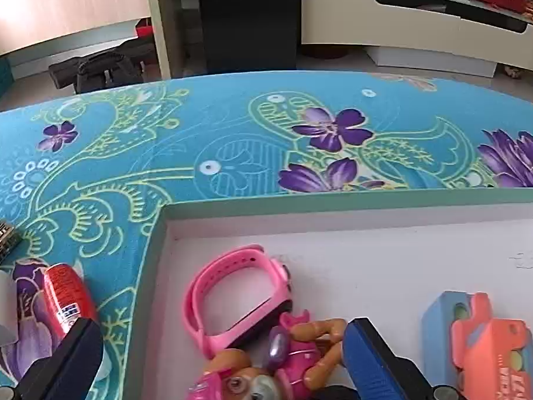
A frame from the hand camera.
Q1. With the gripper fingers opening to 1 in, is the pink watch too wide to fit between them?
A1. Yes.

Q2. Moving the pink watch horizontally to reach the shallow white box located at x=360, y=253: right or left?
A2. Right.

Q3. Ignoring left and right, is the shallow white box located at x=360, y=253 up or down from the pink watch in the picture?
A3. Up.

